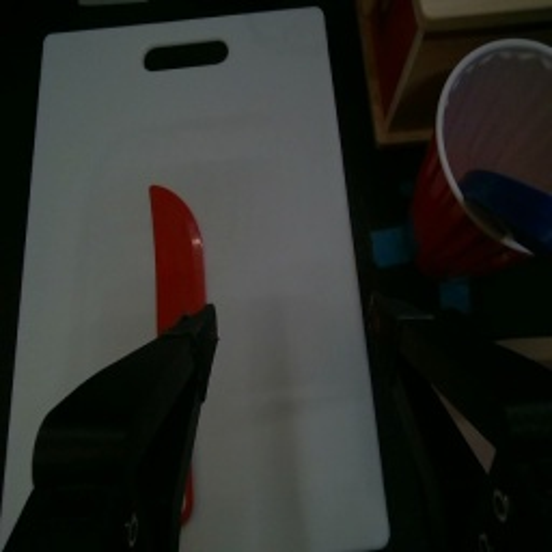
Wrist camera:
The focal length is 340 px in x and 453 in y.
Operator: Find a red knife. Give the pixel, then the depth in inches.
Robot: column 182, row 283, 10 in
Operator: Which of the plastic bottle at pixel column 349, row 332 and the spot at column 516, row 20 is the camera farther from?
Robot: I don't see a plastic bottle.
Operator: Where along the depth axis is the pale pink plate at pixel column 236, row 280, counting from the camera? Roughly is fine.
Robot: There isn't a pale pink plate in this view.
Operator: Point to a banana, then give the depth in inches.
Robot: I don't see a banana.
